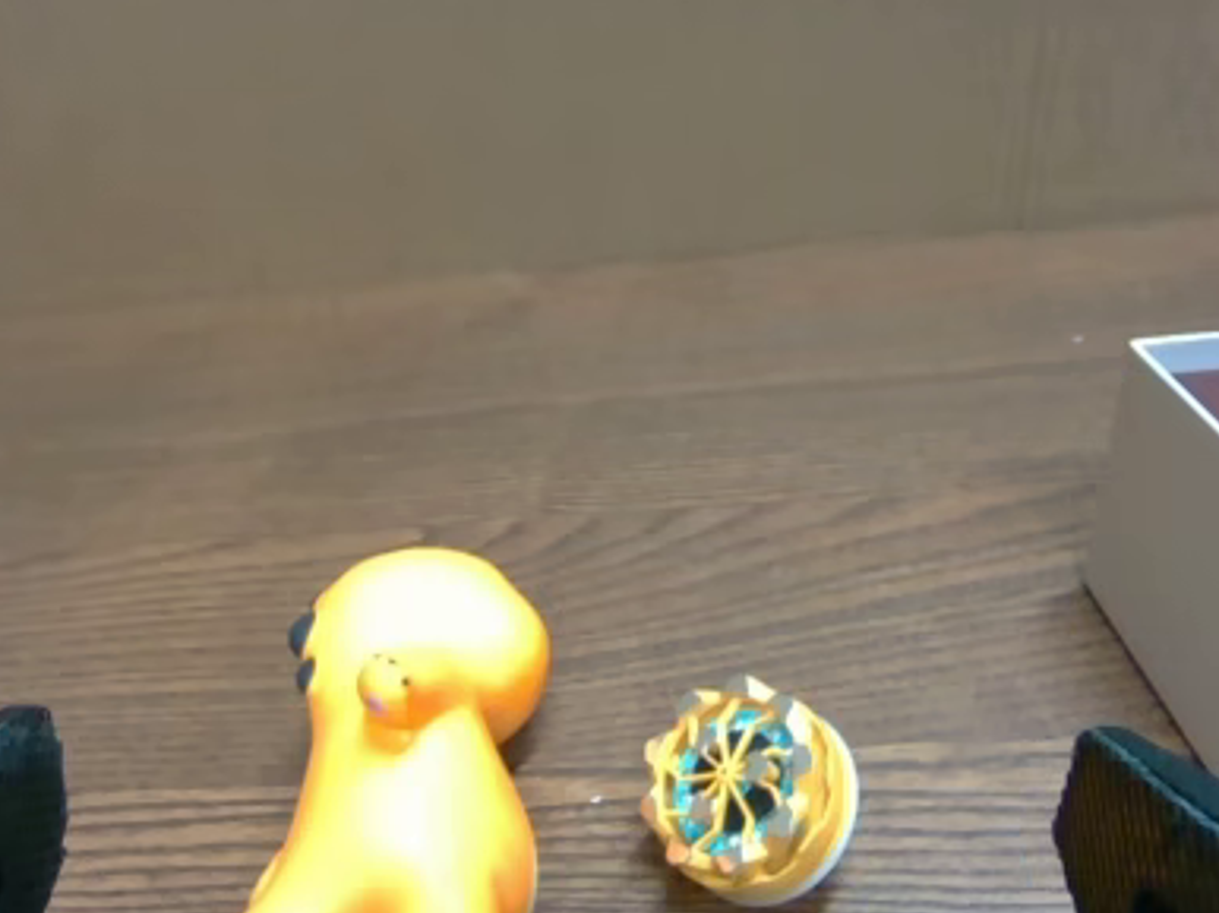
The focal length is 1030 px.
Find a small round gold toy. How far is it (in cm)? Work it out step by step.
Position in the image: (750, 804)
Edge pixels: (668, 733), (838, 860)
Size in the image = √((838 − 668)² + (860 − 733)²) = 212 px
Actual size ≈ 5.0 cm
Depth = focal length × actual size ÷ size in the image = 1030 × 5.0 ÷ 212 = 24.3 cm
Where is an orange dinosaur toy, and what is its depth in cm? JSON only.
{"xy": [399, 879], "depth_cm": 20.2}
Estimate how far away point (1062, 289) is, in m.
0.521
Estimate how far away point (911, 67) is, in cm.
55.1
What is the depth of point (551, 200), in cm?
59.2
